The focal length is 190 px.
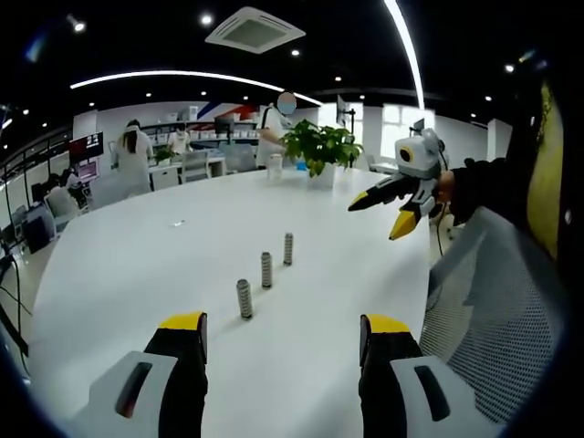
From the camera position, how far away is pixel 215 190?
2.785 ft

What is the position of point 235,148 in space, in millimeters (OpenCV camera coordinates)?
(-790, -1208, 2725)

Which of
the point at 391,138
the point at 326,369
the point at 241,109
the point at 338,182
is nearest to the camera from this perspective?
the point at 326,369

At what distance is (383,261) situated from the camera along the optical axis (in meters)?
0.342

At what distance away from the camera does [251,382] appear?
140 millimetres

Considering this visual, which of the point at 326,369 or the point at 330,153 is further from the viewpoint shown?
the point at 330,153

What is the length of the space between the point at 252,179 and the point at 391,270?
940 mm

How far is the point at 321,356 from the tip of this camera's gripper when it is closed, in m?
0.105

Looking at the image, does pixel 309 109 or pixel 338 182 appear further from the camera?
pixel 309 109

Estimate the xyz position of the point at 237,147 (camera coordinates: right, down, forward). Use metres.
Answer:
(-0.769, -1.233, 2.753)

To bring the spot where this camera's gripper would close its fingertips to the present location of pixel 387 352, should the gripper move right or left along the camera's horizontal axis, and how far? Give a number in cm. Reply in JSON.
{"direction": "right", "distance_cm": 4.0}

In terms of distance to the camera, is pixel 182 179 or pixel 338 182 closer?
pixel 338 182

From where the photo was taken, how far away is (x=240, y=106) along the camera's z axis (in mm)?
4932

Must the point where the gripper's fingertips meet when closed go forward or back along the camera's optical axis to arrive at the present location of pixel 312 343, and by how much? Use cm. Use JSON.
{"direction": "forward", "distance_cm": 7.3}

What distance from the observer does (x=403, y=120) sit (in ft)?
12.075

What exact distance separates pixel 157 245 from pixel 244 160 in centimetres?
276.9

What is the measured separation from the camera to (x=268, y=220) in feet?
1.695

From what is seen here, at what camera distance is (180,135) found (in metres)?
3.556

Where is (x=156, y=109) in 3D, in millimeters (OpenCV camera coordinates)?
(-3499, -3154, 3556)

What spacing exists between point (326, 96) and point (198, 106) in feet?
11.979

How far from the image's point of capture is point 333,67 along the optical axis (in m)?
3.121

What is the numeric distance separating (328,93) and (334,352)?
226.02 inches

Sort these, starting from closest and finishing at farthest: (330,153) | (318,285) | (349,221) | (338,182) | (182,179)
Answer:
(318,285) → (349,221) → (330,153) → (338,182) → (182,179)

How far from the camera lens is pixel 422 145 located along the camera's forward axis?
228 millimetres

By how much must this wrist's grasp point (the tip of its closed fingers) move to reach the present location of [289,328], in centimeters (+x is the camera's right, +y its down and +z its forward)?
(-0.1, 6.3, 9.4)

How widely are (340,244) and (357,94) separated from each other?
544.3cm

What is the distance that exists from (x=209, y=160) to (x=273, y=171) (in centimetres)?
227.4
